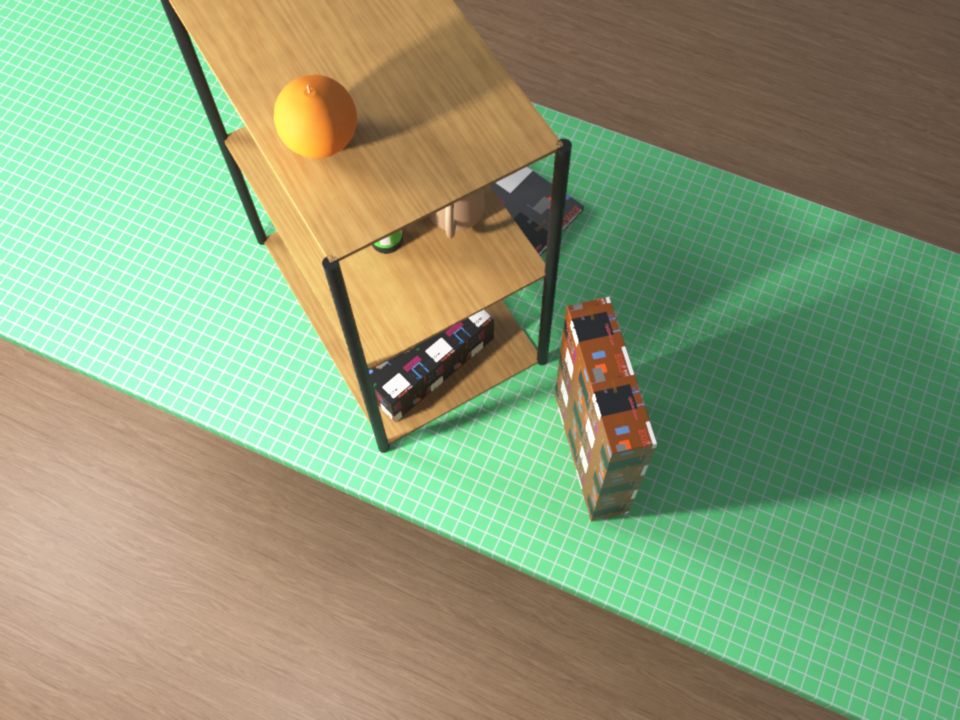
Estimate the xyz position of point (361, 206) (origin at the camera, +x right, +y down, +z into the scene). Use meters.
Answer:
(-0.121, -0.157, 1.046)

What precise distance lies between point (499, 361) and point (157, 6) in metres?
0.95

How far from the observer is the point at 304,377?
5.120 feet

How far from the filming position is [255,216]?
1.59 m

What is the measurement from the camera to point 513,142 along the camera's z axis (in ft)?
3.53

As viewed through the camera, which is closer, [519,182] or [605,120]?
[519,182]

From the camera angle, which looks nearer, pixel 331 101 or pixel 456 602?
pixel 331 101

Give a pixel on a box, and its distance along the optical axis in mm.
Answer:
[429, 364], 1485 mm

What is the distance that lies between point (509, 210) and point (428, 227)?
0.34 m

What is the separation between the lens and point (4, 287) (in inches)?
64.30

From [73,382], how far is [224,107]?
1092 mm

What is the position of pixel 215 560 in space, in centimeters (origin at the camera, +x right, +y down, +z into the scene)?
(-61.3, 46.5, 236.9)

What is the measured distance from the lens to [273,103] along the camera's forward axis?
43.40 inches

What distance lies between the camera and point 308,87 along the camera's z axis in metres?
1.00

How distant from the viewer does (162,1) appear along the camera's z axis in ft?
3.85

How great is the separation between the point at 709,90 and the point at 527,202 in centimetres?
147.0

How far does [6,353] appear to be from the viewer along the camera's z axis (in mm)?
2599
